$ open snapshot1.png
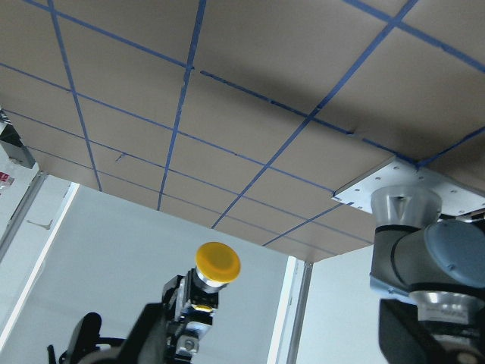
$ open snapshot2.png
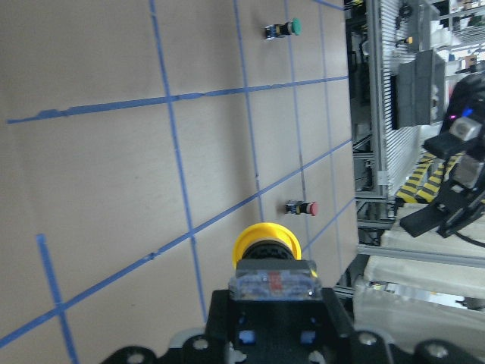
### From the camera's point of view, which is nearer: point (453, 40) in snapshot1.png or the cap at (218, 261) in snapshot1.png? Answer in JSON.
{"result": "cap at (218, 261) in snapshot1.png"}

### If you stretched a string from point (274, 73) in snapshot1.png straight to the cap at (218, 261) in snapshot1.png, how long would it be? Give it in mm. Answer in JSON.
{"result_mm": 369}

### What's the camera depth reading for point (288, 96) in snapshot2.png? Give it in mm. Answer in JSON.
{"result_mm": 949}

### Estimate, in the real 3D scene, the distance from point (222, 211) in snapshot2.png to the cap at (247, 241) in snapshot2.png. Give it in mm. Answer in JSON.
{"result_mm": 535}

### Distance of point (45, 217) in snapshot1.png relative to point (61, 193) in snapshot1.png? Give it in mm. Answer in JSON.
{"result_mm": 196}

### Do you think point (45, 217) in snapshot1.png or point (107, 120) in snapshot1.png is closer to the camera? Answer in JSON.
{"result": "point (107, 120) in snapshot1.png"}

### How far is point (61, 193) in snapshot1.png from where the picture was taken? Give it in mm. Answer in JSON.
{"result_mm": 2484}

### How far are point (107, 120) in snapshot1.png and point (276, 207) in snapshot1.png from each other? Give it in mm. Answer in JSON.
{"result_mm": 546}

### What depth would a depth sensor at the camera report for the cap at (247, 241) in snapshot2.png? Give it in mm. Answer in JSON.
{"result_mm": 187}

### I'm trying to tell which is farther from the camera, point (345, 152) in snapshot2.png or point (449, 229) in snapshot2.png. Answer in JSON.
{"result": "point (345, 152) in snapshot2.png"}

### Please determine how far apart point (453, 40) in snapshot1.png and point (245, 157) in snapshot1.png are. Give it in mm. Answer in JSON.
{"result_mm": 507}

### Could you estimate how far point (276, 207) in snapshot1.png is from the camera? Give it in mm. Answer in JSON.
{"result_mm": 1104}

